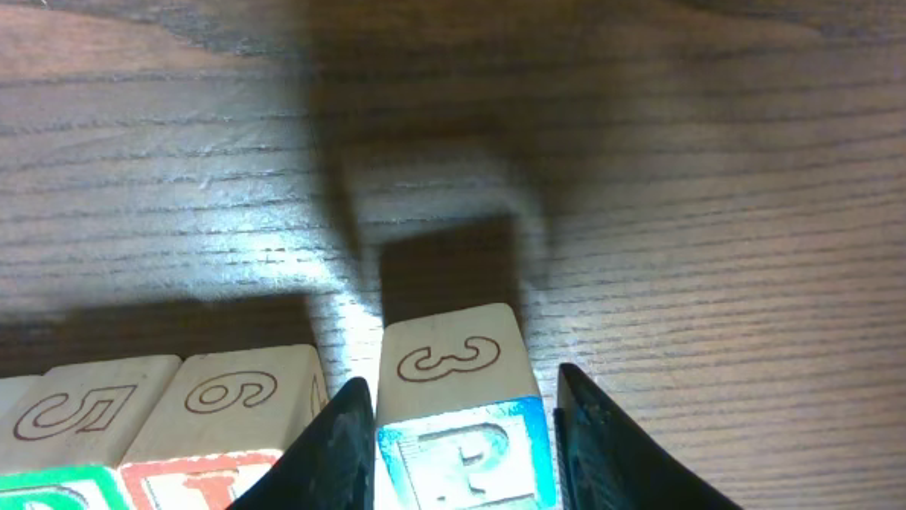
The wooden cube @ (47, 454) lies roughly 3 inches from the fingertips.
From the viewpoint of this photo, the block @ (463, 440) is 3 inches away.
